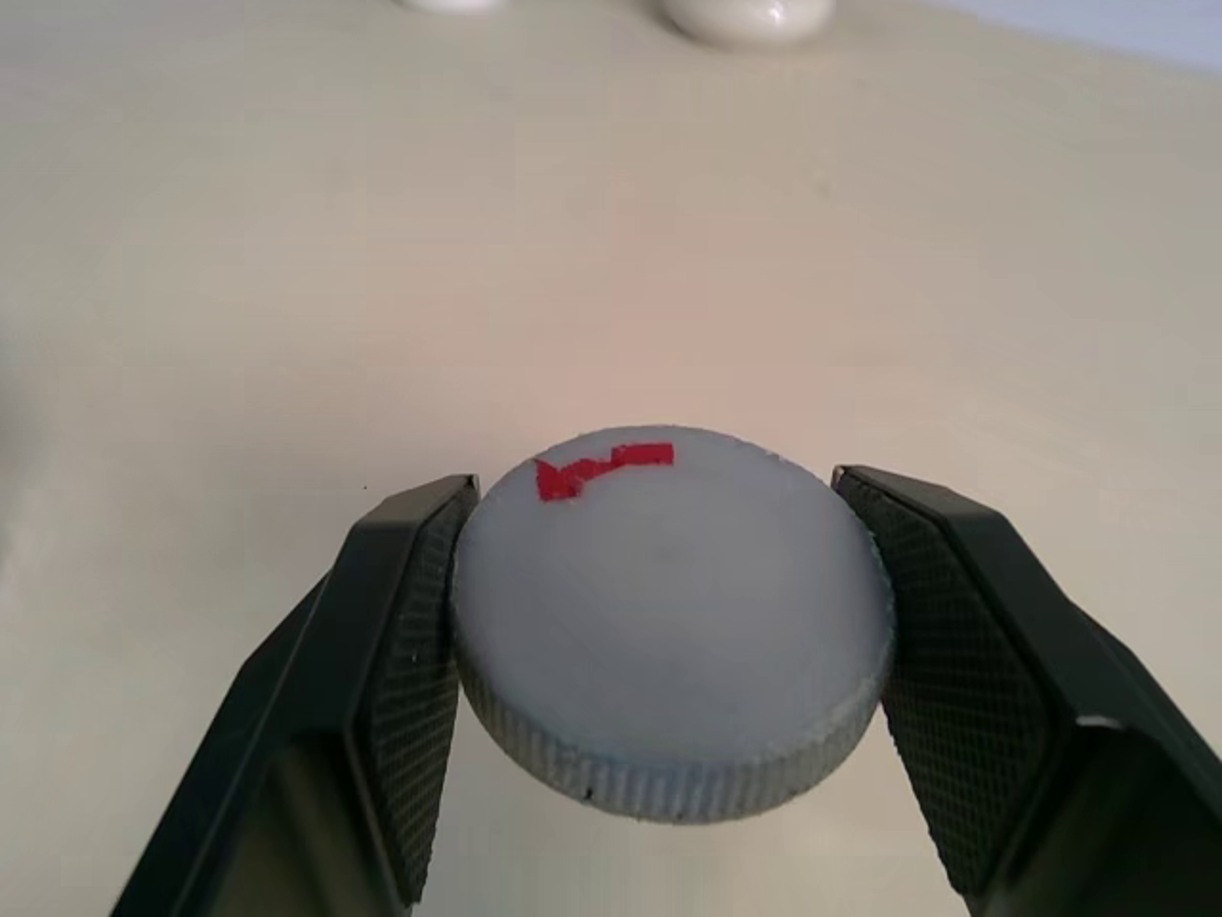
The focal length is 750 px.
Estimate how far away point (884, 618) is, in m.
0.078
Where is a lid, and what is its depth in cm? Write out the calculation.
Position in the image: (671, 614)
Endpoints: (455, 624), (894, 624)
Span in the image = 894 − 455 = 439 px
Physical span ≈ 4.5 cm
Depth = focal length × physical span / span in the image = 750 × 4.5 / 439 = 7.7 cm
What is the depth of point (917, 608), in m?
0.077
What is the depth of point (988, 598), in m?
0.065
